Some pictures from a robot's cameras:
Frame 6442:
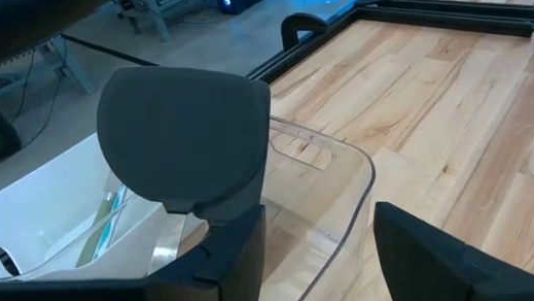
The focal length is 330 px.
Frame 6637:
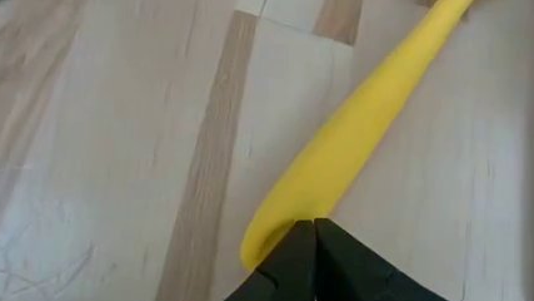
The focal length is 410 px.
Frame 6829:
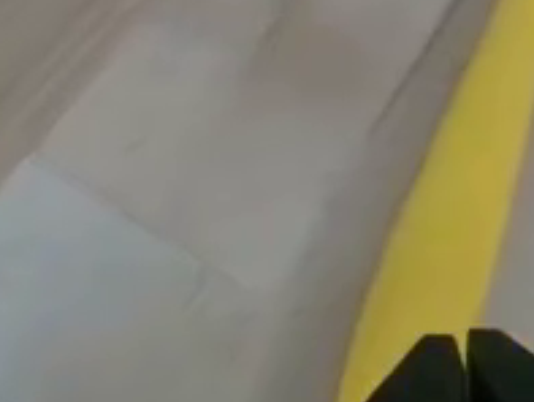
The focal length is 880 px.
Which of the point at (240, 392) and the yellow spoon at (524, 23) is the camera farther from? the yellow spoon at (524, 23)
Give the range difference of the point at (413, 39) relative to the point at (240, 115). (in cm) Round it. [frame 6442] around 29 cm
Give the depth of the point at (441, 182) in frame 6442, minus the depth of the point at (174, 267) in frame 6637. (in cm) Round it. 20 cm
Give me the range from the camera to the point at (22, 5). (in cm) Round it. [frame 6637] around 13 cm
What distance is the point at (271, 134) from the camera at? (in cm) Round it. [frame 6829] around 15 cm
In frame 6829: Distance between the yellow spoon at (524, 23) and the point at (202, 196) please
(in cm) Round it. around 7 cm
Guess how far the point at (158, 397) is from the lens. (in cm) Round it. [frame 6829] around 13 cm
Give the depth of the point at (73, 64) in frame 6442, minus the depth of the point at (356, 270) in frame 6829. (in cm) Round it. 277 cm
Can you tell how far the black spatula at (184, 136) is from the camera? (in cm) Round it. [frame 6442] around 26 cm
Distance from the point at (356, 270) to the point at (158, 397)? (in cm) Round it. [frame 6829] around 4 cm
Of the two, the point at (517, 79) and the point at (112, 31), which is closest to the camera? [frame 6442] the point at (517, 79)
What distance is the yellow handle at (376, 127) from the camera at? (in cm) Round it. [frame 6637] around 13 cm
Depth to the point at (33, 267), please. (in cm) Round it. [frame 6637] around 11 cm
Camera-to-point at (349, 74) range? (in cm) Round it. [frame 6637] around 14 cm
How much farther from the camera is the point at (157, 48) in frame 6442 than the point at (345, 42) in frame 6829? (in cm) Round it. 308 cm
